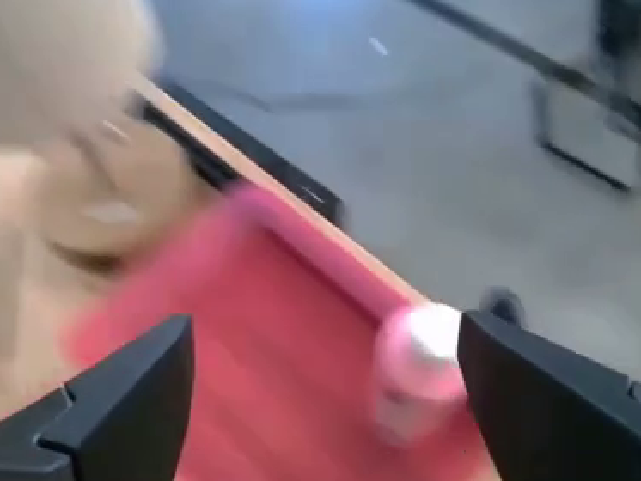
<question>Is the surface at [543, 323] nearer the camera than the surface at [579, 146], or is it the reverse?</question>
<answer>surface at [543, 323]</answer>
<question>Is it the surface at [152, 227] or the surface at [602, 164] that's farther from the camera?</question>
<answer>surface at [602, 164]</answer>
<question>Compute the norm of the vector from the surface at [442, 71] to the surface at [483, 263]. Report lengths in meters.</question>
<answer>0.71</answer>
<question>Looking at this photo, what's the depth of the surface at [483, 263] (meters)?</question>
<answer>1.44</answer>
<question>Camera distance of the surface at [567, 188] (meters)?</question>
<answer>1.57</answer>
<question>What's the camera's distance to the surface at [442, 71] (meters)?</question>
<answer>1.81</answer>
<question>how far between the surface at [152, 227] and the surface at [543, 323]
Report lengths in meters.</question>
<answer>1.14</answer>
